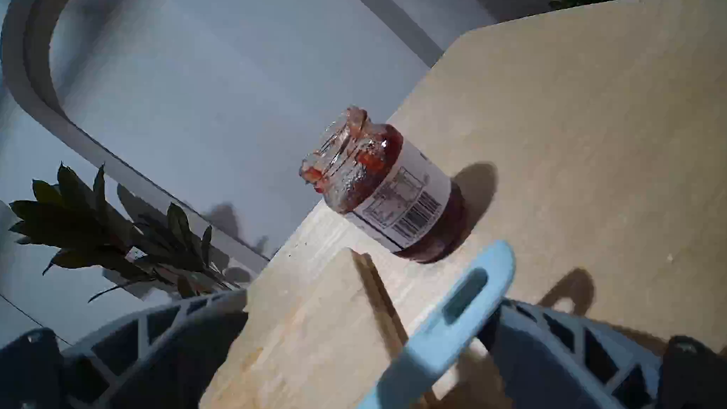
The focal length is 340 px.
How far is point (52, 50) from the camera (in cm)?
139.9
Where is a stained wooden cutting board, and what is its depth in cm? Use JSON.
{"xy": [315, 344], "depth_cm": 21.2}
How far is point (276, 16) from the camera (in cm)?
136.6
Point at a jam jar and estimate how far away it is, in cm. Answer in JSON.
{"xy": [365, 169], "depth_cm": 17.2}
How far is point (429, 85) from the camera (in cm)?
40.6
